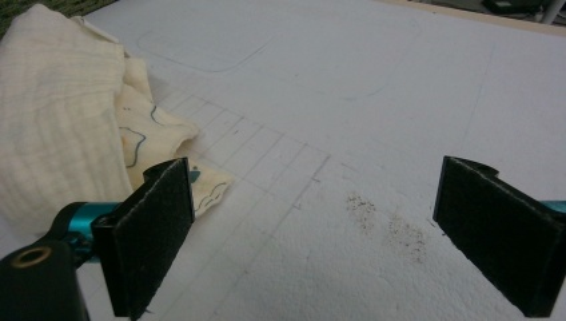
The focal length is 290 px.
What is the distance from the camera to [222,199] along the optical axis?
0.604ft

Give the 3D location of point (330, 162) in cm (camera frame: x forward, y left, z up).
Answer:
(20.0, -3.3, -0.1)

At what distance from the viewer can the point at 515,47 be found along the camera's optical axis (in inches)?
11.10

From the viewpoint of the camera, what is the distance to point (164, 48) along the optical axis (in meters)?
0.32

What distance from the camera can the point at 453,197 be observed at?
0.09 metres

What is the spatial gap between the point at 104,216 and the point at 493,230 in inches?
3.70

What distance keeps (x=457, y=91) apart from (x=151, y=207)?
0.843 feet

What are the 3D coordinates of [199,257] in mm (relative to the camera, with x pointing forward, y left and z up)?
(161, 46, -54)

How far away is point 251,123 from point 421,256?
5.82 inches

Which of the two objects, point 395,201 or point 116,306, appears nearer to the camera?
point 116,306

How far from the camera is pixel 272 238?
16.5 cm

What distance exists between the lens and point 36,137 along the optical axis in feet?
0.51

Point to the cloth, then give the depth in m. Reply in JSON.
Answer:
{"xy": [60, 114], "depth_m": 0.160}

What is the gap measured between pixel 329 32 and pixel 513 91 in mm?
183

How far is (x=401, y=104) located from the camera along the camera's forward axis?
9.27 inches

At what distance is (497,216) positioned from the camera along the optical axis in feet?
0.23

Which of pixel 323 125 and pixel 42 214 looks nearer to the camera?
pixel 42 214

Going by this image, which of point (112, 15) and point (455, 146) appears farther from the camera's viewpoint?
point (112, 15)
